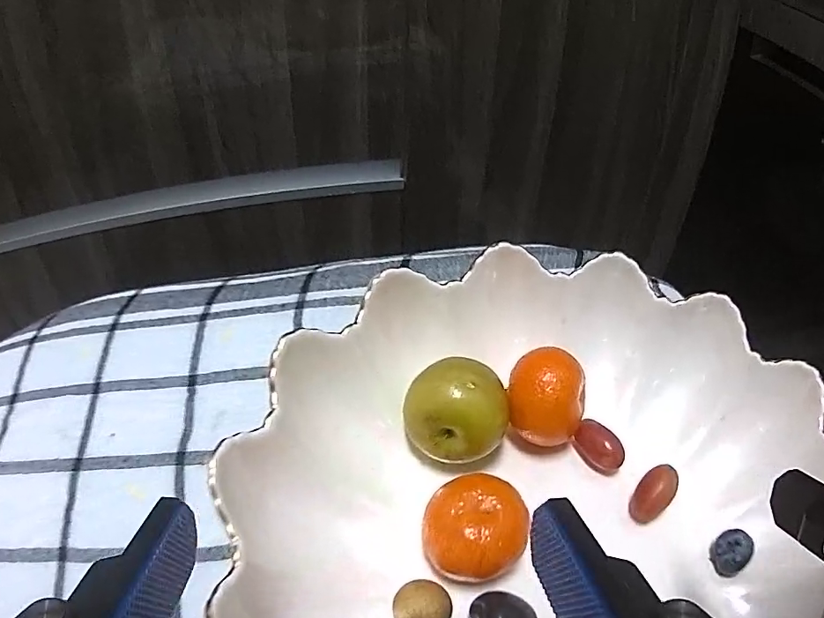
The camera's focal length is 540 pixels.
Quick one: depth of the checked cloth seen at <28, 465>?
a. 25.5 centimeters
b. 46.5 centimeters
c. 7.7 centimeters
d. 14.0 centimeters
a
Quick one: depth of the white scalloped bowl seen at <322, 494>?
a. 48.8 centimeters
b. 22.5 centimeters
b
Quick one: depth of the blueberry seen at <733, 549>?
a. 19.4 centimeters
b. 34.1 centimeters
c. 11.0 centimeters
a
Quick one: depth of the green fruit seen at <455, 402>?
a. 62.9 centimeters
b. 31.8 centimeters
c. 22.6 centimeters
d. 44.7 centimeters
c
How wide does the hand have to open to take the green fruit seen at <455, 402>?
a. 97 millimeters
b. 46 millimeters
b
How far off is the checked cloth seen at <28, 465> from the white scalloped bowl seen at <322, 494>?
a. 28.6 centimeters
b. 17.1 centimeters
b
